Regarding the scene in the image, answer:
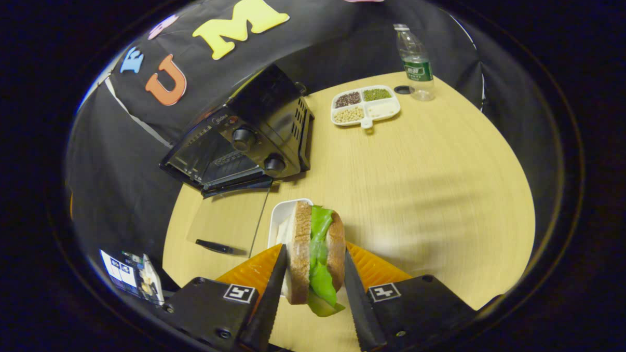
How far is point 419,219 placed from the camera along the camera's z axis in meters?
0.170

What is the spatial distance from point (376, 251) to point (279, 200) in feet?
0.639

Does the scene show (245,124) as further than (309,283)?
Yes

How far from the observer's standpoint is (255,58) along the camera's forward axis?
0.407 meters

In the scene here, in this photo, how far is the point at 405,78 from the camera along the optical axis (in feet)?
1.067

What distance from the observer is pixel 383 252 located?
0.170 metres

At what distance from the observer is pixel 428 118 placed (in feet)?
0.774

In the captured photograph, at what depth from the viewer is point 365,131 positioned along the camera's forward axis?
29.2 centimetres

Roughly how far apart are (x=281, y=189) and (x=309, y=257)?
0.723ft

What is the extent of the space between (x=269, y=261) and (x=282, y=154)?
181 millimetres

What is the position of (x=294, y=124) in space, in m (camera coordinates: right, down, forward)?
(-0.034, -0.107, 0.289)

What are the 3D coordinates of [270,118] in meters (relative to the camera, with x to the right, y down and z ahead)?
(-0.063, -0.098, 0.231)

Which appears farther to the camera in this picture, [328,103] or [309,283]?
[328,103]

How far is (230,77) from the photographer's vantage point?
453 millimetres

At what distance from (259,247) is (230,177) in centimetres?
20.3

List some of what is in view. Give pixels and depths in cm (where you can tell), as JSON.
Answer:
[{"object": "plastic bottle", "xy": [416, 62]}, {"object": "oven", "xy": [246, 139], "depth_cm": 20.6}, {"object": "white dish", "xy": [283, 216]}]

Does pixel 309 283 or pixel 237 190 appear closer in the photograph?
pixel 309 283

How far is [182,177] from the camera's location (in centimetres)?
35.0
